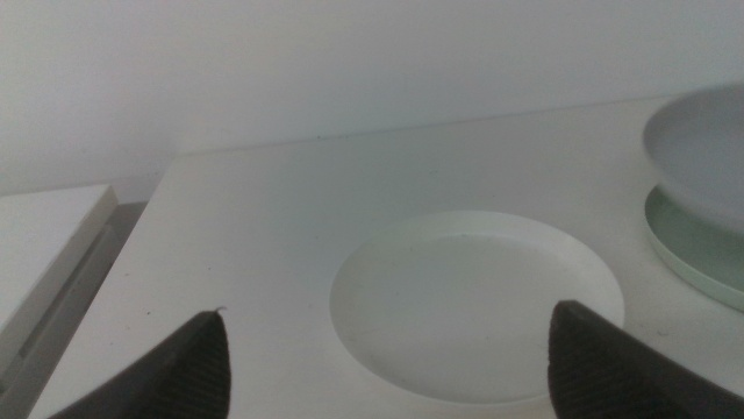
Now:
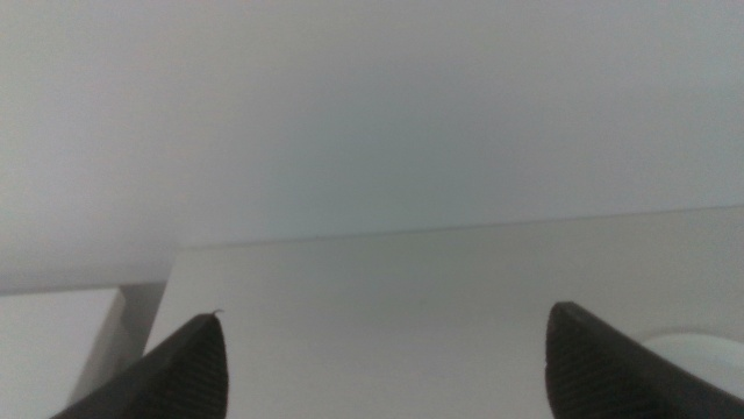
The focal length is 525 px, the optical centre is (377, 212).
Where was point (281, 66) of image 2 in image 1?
out of view
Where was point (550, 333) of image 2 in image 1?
on the gripper
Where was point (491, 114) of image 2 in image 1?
out of view
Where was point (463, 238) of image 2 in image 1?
[460, 129]
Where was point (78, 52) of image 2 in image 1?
out of view
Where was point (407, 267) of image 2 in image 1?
[401, 152]
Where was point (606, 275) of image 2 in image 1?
[617, 142]
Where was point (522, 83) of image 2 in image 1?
out of view
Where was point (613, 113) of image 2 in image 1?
out of view
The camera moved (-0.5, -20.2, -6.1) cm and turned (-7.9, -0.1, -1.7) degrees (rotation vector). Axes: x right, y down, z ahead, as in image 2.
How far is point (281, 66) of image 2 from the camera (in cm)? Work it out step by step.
Same point in image 1: out of view, so can't triangulate
Estimated depth ~ 52.8 cm
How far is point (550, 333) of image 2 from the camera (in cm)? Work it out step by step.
Same point in image 1: it moves with the camera, so can't triangulate
Estimated depth ~ 11.8 cm
